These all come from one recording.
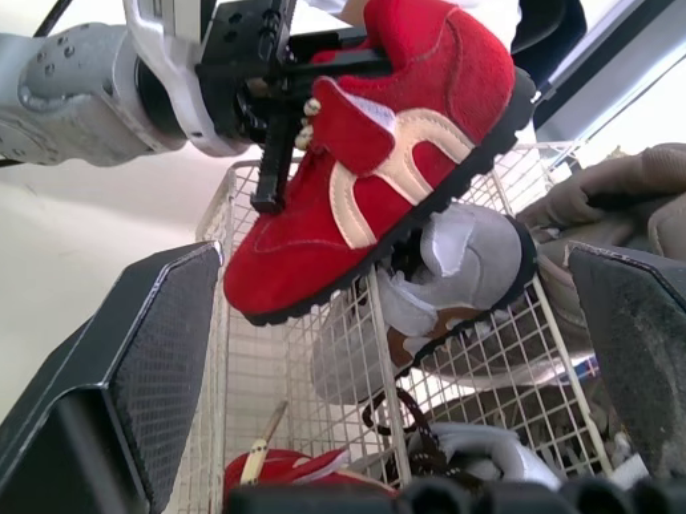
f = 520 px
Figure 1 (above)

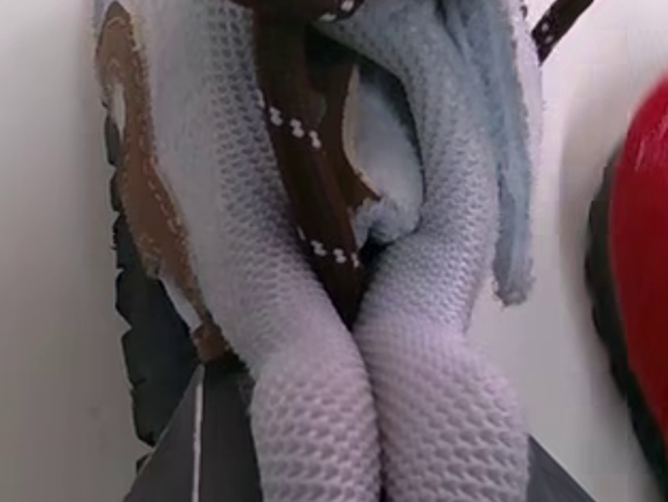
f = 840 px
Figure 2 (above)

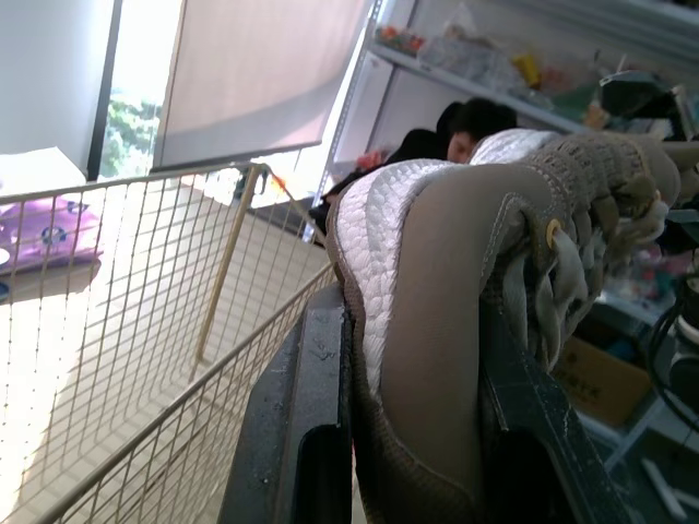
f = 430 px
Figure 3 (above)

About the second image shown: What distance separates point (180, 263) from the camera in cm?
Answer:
8.8
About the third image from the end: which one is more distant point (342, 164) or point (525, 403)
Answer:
point (525, 403)
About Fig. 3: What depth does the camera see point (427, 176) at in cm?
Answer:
8.3
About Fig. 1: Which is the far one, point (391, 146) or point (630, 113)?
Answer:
point (630, 113)
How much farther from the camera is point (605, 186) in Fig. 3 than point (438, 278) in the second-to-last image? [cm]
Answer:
5.4
